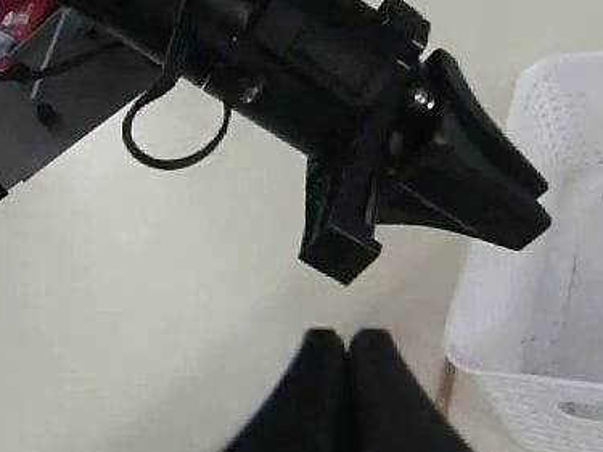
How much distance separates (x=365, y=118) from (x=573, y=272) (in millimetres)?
236

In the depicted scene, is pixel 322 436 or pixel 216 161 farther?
pixel 216 161

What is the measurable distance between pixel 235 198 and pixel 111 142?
0.200 m

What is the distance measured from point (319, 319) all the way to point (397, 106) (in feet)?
0.841

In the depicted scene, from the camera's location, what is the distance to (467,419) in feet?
1.423

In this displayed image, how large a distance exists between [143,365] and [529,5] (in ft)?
1.388

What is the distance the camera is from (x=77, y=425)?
1.783 ft

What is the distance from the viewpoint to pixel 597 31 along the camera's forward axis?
599mm

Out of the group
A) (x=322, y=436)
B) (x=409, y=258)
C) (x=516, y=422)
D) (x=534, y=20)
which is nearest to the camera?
(x=322, y=436)

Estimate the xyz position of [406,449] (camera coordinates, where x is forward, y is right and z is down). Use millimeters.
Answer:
(84, 11, 23)

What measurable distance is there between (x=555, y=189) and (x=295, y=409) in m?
0.428

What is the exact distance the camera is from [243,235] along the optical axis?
0.603 meters

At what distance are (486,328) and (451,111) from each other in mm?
139

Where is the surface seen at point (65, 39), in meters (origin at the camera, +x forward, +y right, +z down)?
(2.690, -0.798, -0.632)

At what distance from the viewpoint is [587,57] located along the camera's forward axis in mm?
439

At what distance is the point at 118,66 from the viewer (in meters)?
2.488

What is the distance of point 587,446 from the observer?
0.372 meters

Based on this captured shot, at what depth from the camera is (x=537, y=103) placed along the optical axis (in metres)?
0.456

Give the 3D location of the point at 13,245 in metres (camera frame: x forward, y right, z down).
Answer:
(0.720, -0.256, 0.017)

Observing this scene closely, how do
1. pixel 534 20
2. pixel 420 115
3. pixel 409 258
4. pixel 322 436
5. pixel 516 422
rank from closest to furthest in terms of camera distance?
1. pixel 322 436
2. pixel 420 115
3. pixel 516 422
4. pixel 409 258
5. pixel 534 20

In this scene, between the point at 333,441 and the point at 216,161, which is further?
the point at 216,161

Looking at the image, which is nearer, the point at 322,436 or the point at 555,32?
the point at 322,436

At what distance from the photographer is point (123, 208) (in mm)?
691
